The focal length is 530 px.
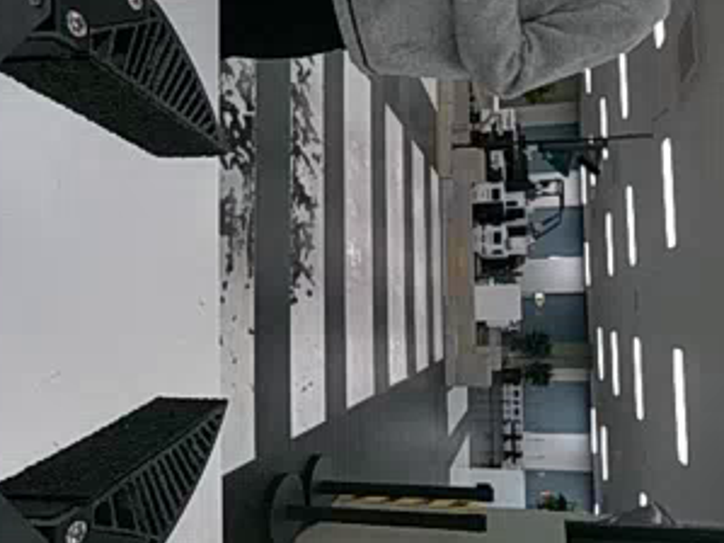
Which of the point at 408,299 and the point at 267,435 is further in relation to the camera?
the point at 408,299

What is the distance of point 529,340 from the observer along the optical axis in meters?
10.503

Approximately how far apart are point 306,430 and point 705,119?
14.568 feet

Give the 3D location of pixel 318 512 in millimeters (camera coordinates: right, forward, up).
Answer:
(-180, 2229, -1017)

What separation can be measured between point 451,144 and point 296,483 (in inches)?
204.14

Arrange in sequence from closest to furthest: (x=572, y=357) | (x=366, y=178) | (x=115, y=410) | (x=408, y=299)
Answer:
(x=115, y=410)
(x=366, y=178)
(x=408, y=299)
(x=572, y=357)

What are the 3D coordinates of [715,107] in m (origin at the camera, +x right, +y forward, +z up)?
(3.048, 4.266, 1.416)

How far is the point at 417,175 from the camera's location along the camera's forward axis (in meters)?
5.305

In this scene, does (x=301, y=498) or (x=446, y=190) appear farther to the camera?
(x=446, y=190)

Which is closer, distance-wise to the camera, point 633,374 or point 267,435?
point 267,435

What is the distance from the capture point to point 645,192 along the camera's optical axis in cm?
691.9

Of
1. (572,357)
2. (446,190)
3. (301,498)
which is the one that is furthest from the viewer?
(572,357)

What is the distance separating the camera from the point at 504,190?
9046 millimetres

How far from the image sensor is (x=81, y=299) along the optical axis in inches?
17.56

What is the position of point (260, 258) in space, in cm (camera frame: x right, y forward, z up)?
(-42.0, 225.1, 5.6)

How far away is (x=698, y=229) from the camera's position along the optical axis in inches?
188.27

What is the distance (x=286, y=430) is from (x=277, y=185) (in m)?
1.108

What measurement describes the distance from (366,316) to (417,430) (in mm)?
1836

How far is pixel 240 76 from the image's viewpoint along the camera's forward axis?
2.147m

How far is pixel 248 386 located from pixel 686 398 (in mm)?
5171

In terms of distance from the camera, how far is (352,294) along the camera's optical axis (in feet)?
10.870

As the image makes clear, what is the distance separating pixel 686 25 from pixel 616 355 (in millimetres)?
5932

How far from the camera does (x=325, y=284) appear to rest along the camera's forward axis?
2.916m
